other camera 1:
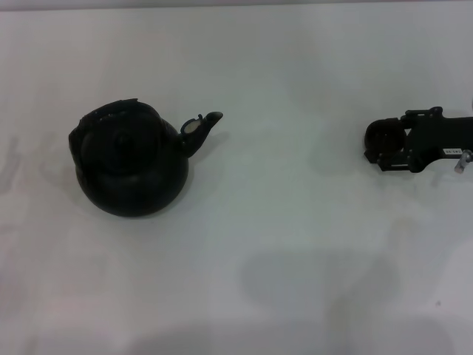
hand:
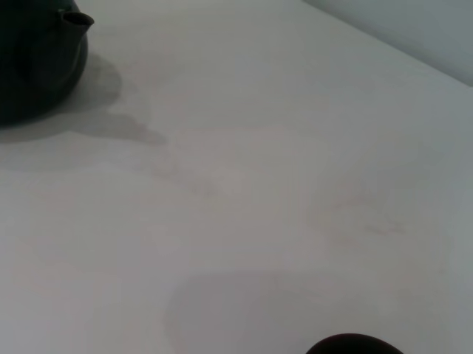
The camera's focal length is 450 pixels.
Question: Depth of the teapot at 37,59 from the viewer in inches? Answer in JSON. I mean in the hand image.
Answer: {"value_in": 10.6}

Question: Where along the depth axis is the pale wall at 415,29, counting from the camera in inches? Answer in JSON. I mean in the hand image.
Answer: {"value_in": 15.7}

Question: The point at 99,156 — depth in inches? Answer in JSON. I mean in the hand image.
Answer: {"value_in": 11.7}

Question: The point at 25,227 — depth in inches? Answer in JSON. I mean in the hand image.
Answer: {"value_in": 9.9}

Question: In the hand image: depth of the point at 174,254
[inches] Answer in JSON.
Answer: {"value_in": 9.5}

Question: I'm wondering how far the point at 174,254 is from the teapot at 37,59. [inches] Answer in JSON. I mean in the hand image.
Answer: {"value_in": 5.7}

